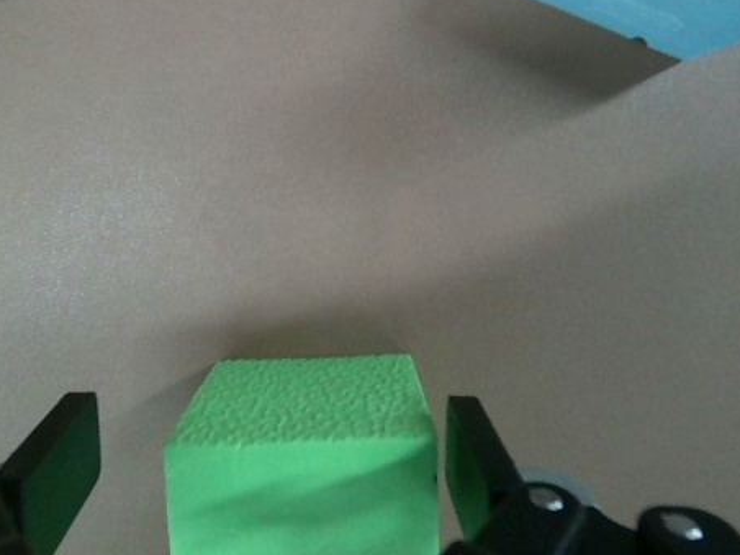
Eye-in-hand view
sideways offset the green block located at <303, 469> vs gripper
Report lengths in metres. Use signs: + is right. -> +0.009
